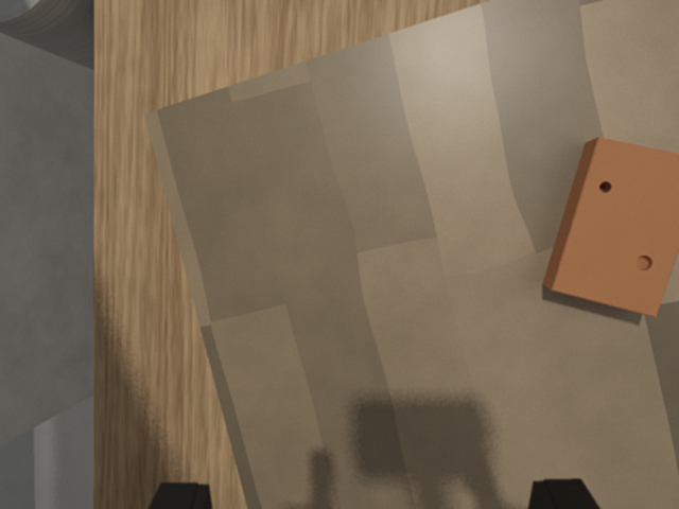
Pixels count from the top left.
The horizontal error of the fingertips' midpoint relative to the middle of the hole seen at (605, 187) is 0.10 m.
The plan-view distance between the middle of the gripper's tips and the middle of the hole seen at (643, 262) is 0.10 m.
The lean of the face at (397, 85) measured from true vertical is 90°.
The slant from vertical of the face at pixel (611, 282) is 90°.
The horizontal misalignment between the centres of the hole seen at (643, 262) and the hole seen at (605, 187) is 0.03 m.
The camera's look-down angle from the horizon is 78°.
